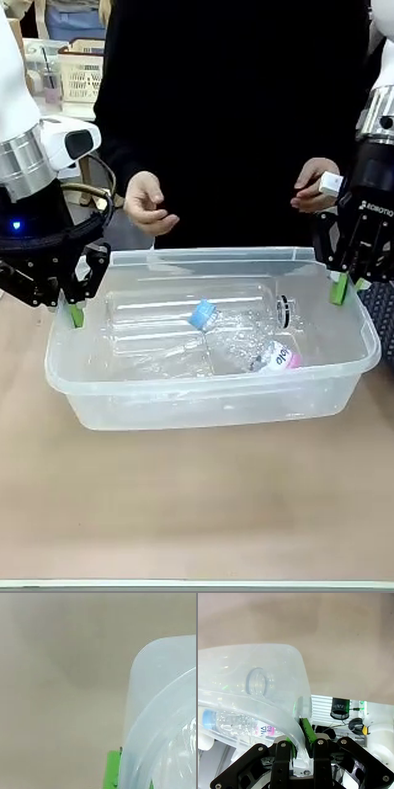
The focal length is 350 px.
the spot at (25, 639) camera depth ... 31 cm.
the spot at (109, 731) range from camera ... 35 cm.
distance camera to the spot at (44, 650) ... 32 cm.
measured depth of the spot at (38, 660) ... 32 cm.
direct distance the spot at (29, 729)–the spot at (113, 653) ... 11 cm.
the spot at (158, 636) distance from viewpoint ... 32 cm.
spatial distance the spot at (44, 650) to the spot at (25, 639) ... 2 cm.
